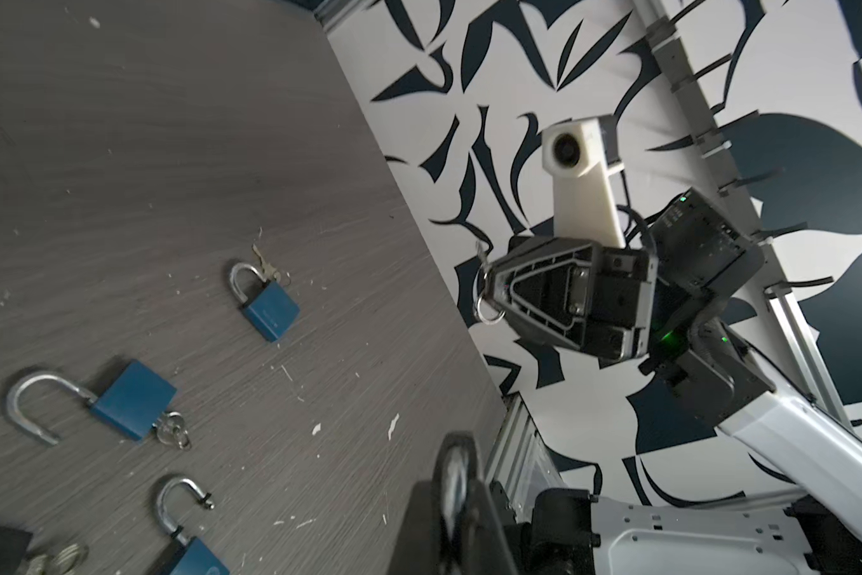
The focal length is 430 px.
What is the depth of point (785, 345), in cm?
63.6
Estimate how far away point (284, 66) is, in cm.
58.7
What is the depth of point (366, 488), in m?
0.424
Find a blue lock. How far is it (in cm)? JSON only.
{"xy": [135, 399], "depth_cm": 27.6}
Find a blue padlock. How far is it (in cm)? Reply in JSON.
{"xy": [271, 312], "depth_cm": 39.1}
